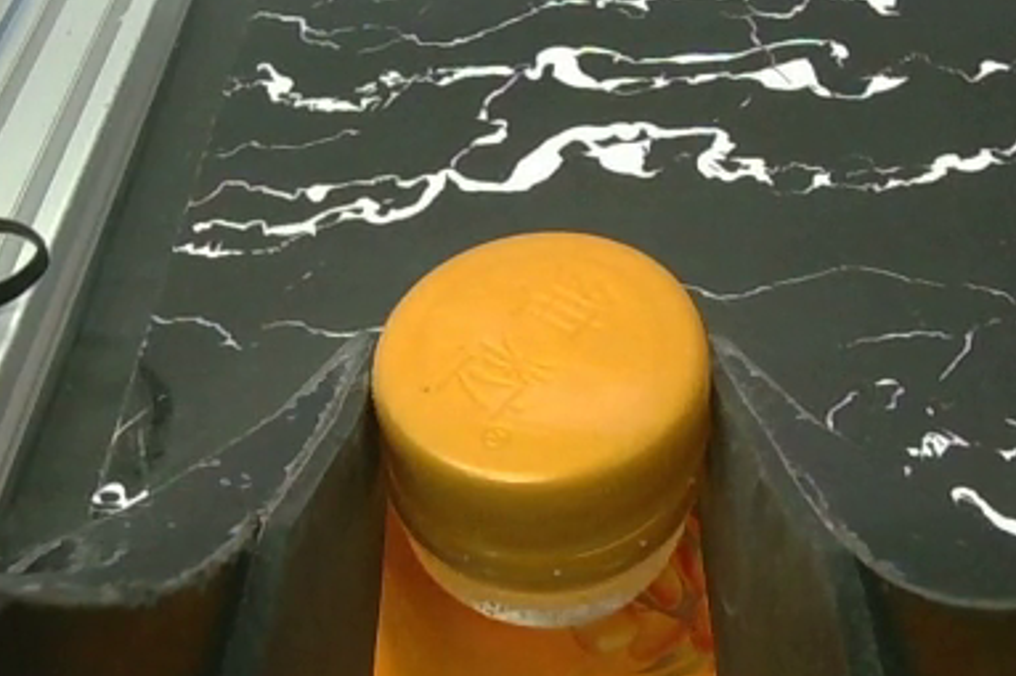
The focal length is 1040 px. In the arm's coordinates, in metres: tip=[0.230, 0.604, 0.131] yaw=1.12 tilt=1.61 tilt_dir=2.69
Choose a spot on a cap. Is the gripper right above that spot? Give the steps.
Cap: pixel (539, 369)
Where the gripper would land: (547, 358)
Gap right in the image ≈ 0.002 m
Gap up in the image ≈ -0.021 m
Image right, in the arm's axes = (cos(yaw), sin(yaw)) = (cos(1.12), sin(1.12)) = (0.436, 0.900)
Image up, in the arm's axes = (-sin(yaw), cos(yaw)) = (-0.900, 0.436)
Move = gap right * image right + gap up * image up = 0.002 * (0.436, 0.900) + (-0.021) * (-0.900, 0.436) = (0.020, -0.007) m
New position = tip + move = (0.230, 0.604) + (0.020, -0.007) = (0.250, 0.597) m
Length of the move = sqrt(0.020^2 + (-0.007)^2) = 0.021 m
Lined up (within 0.02 m)? 0.021 >= 0.02, so no
